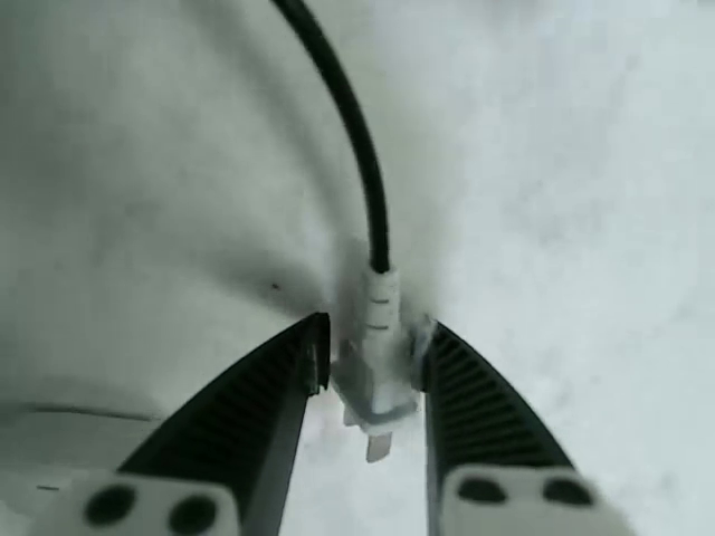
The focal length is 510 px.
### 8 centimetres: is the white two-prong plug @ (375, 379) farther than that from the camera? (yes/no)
yes

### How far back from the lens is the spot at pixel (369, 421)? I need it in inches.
4.7 inches

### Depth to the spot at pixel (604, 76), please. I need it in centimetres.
9.0 centimetres

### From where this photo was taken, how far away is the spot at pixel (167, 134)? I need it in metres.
0.101 metres

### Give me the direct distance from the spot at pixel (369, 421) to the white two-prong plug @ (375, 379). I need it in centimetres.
1.1 centimetres

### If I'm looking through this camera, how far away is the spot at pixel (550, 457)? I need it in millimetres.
85 millimetres

